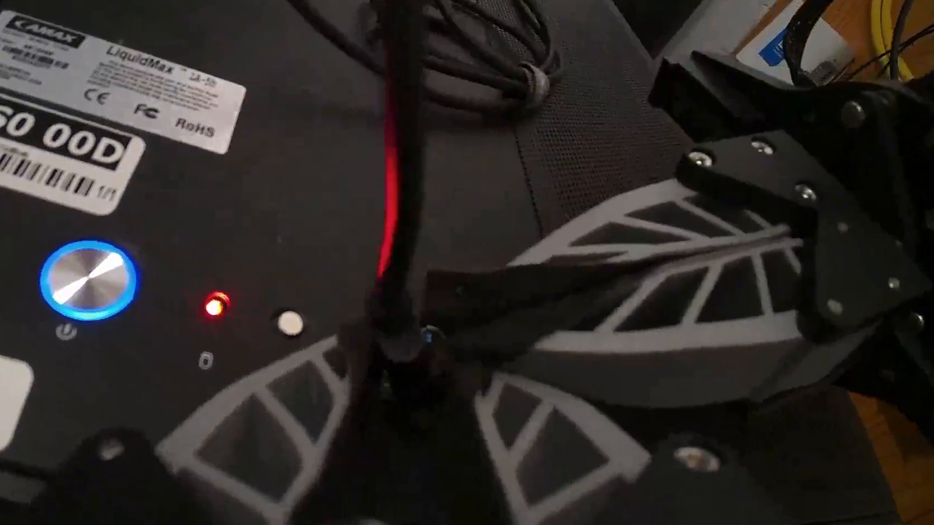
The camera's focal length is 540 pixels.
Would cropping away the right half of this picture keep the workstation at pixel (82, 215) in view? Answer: Yes
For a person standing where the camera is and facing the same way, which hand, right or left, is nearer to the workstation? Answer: Left
